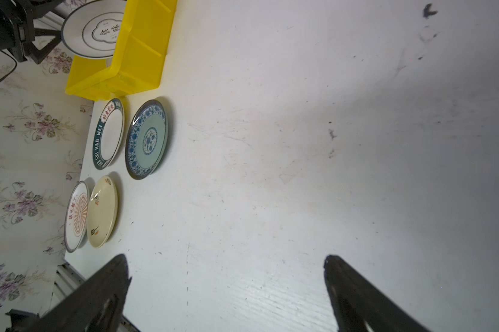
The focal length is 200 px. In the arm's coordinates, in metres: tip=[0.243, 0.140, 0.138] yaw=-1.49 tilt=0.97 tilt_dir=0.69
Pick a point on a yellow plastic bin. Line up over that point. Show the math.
Yellow plastic bin: at (133, 73)
Where the gripper would land: (311, 236)
Error right in the image ≈ -0.280 m
Error up in the image ≈ 0.261 m
Image right, in the arm's axes = (cos(yaw), sin(yaw)) = (cos(-1.49), sin(-1.49)) = (0.081, -0.997)
Image up, in the arm's axes = (-sin(yaw), cos(yaw)) = (0.997, 0.081)
Move = error right * image right + error up * image up = -0.280 * (0.081, -0.997) + 0.261 * (0.997, 0.081) = (0.238, 0.300) m
Goal = tip + move = (0.243, 0.140) + (0.238, 0.300) = (0.481, 0.440) m
Length of the move = sqrt(0.238^2 + 0.300^2) = 0.383 m
Already lined up (within 0.02 m)? 0.383 >= 0.02, so no
